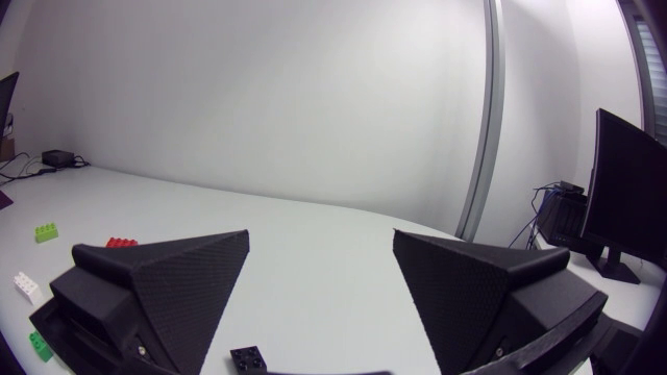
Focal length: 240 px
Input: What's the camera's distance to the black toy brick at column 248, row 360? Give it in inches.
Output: Its depth is about 7.0 inches.
